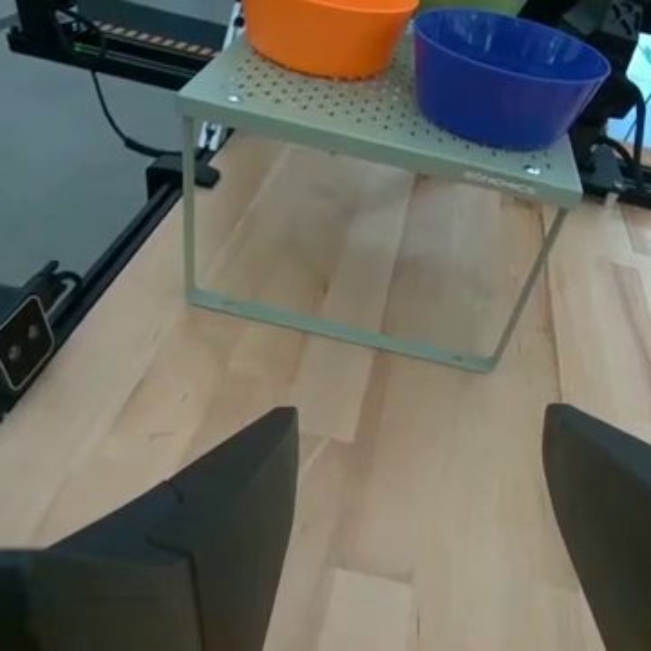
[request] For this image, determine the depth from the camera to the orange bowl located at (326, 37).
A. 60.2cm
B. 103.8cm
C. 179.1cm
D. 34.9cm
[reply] D.
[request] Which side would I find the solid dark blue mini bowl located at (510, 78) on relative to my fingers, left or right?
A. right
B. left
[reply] A.
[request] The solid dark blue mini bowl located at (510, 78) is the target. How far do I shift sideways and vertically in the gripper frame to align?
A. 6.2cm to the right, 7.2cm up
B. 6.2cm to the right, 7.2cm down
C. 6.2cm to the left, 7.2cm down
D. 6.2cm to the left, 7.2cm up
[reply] A.
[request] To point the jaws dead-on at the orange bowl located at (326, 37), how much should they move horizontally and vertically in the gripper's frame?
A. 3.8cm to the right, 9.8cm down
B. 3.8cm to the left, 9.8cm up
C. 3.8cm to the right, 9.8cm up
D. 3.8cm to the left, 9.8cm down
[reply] B.
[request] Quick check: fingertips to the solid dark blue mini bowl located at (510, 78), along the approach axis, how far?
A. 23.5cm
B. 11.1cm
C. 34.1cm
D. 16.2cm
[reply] A.
